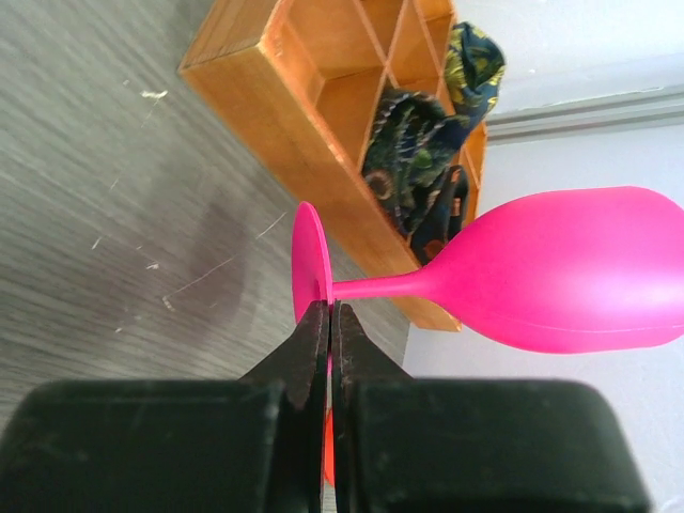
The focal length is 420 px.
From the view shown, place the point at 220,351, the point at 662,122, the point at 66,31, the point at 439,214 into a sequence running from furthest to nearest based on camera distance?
the point at 662,122, the point at 439,214, the point at 220,351, the point at 66,31

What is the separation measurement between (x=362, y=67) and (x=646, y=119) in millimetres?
406

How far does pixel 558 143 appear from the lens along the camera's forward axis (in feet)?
1.720

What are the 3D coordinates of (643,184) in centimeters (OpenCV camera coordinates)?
(33.6, -8.4, 45.4)

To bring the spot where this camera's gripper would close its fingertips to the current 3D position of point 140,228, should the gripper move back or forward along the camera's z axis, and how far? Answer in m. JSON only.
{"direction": "forward", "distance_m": 0.021}

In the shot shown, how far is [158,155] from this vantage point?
177 millimetres

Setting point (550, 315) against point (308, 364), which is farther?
point (550, 315)

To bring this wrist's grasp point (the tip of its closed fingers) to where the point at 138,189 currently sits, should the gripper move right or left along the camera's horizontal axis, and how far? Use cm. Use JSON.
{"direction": "left", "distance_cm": 7.8}

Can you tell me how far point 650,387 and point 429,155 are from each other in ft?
0.977

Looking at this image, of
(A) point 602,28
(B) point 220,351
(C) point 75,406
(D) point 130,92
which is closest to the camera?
(C) point 75,406

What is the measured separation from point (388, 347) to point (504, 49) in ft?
1.193

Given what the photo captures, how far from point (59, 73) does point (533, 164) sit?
1.704 feet

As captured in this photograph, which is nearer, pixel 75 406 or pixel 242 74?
pixel 75 406

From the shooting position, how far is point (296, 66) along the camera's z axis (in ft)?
0.841

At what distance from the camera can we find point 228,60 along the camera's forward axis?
17.1 cm

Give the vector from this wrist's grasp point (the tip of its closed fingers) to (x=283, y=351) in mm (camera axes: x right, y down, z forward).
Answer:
(-10, 3, -50)

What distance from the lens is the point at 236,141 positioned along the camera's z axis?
217 mm

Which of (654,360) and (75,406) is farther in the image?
(654,360)

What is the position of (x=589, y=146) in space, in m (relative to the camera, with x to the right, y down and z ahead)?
(0.307, -0.139, 0.504)

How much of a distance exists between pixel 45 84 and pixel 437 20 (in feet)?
1.171

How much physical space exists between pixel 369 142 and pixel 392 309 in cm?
19.4

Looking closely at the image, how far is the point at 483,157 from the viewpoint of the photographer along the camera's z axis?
50.1cm

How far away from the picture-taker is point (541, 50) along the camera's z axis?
0.467m

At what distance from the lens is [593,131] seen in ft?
1.671

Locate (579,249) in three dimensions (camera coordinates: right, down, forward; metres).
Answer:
(0.094, -0.005, 0.161)

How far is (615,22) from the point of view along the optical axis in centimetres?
42.3

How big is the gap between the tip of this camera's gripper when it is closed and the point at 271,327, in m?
0.101
